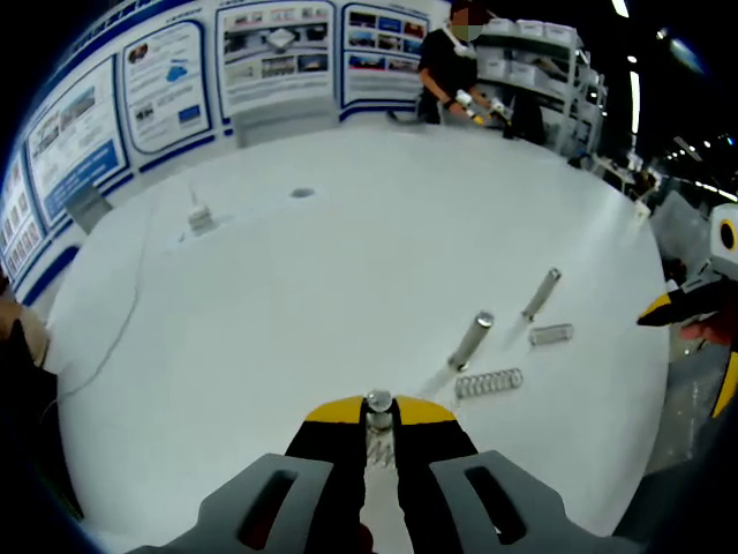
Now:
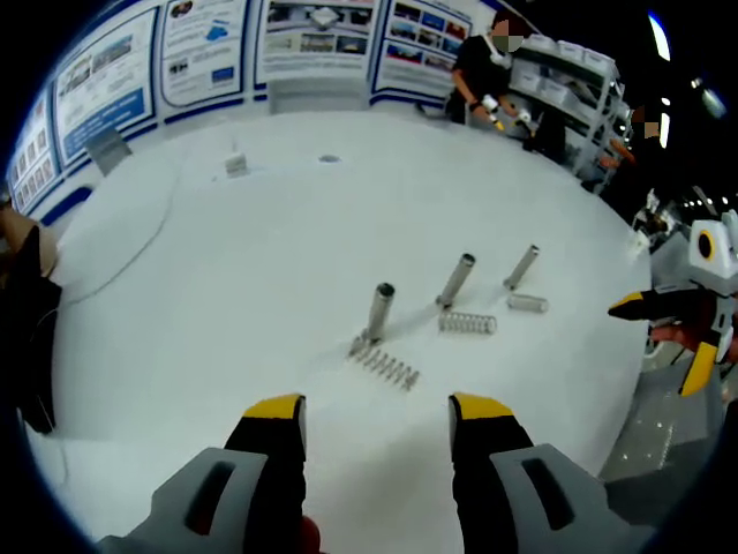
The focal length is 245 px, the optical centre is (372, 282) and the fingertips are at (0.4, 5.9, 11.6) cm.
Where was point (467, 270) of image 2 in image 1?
[484, 332]
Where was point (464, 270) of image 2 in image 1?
[479, 332]
